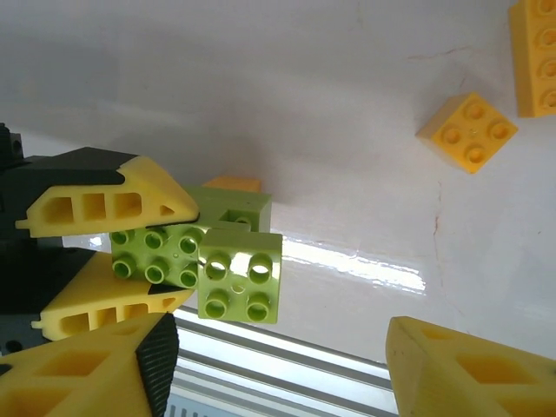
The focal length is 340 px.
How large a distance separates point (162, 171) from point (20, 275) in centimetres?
7.8

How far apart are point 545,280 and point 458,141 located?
129 millimetres

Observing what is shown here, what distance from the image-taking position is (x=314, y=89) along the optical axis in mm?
225

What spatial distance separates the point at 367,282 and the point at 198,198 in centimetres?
14.2

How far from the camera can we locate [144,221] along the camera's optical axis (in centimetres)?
14.2

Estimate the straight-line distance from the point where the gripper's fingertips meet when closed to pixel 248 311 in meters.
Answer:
0.036

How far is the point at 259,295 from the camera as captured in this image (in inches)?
5.06

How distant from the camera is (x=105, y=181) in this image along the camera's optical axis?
0.430ft

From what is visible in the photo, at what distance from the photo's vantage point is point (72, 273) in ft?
0.525

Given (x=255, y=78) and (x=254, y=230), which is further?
(x=255, y=78)

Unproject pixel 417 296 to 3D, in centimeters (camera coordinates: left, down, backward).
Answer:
(-10.3, 6.4, -24.7)

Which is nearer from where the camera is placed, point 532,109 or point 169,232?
point 169,232

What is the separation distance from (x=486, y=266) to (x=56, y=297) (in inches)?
10.00

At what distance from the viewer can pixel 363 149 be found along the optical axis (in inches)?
9.02

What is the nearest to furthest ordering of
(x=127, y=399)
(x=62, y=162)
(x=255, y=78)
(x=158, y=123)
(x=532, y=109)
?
(x=127, y=399) → (x=62, y=162) → (x=532, y=109) → (x=255, y=78) → (x=158, y=123)

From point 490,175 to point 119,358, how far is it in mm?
233

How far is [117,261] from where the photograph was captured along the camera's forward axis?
0.503 ft

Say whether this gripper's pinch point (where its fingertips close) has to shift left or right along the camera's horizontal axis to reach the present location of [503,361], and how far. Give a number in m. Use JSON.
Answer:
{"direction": "right", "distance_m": 0.045}

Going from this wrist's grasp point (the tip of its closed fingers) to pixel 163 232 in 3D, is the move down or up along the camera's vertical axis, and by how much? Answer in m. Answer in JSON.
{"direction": "up", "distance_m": 0.023}

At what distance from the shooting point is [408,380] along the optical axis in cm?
8.0

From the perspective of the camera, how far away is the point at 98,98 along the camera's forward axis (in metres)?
0.253

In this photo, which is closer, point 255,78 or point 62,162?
point 62,162

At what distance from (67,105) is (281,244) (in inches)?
8.95

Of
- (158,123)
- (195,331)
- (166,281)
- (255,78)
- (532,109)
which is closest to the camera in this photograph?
(166,281)

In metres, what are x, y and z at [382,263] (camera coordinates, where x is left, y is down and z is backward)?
(-0.077, 0.040, -0.246)

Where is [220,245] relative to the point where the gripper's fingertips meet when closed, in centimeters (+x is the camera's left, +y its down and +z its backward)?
(2.2, -2.0, -3.3)

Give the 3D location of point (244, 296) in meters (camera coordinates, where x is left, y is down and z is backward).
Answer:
(0.012, 0.033, -0.129)
